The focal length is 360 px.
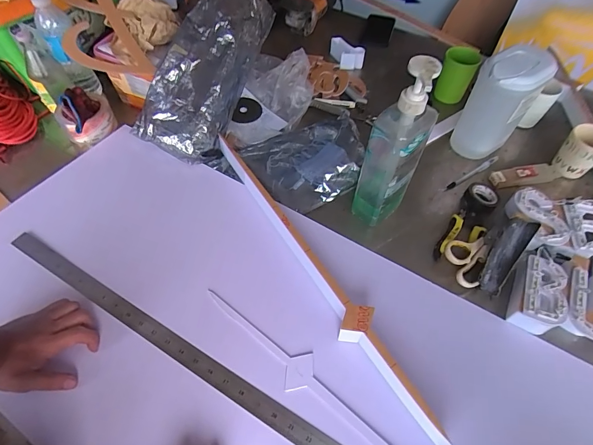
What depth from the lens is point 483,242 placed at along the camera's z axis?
62.0 centimetres

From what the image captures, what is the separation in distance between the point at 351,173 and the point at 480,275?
0.28 metres

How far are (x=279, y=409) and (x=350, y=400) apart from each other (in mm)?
94

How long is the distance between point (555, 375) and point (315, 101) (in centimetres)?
68.3

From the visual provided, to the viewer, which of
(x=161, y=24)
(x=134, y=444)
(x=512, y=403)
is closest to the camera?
(x=134, y=444)

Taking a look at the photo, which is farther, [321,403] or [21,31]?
[21,31]

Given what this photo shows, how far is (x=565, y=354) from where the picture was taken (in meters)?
0.52

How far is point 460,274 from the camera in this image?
1.842ft

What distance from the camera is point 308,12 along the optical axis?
3.195ft

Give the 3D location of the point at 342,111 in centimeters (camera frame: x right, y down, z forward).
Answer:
(10.4, -25.2, 81.6)

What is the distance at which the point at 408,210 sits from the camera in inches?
26.89

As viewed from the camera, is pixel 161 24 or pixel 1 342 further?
pixel 161 24

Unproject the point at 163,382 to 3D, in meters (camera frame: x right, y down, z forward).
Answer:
(-0.177, 0.213, 0.482)

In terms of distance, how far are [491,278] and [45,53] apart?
963 millimetres

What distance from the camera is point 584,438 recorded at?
1.582 ft

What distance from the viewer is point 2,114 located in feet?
2.48

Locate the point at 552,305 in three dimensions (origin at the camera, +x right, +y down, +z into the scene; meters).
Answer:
(0.371, 0.121, 0.524)

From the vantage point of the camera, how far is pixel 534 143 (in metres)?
0.85

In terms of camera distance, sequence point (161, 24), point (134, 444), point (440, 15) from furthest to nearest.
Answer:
point (440, 15), point (161, 24), point (134, 444)

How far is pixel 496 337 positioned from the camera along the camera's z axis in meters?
0.54

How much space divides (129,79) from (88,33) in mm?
216

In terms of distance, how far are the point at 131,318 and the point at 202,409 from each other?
0.17 meters
